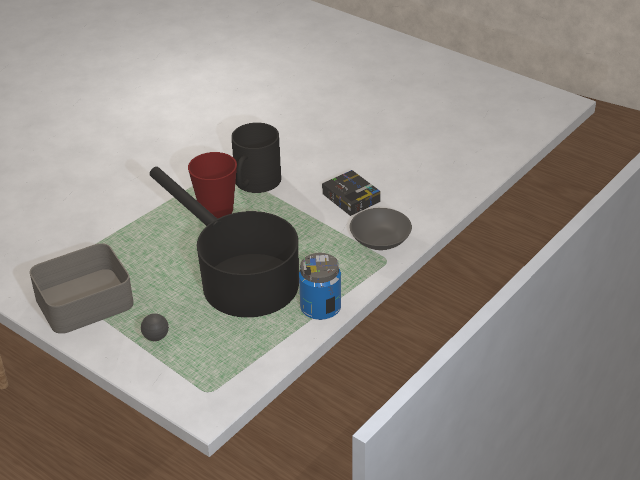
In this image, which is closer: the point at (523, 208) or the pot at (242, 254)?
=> the pot at (242, 254)
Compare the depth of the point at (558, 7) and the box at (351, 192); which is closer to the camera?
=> the box at (351, 192)
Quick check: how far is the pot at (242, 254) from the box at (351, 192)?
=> 0.25 m
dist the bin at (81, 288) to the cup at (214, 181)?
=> 0.30 m
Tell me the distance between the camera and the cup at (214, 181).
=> 2.07 m
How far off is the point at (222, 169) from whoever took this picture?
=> 2.15 m
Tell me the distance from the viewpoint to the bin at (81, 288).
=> 2.00 m
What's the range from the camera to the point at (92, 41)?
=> 2.68 m
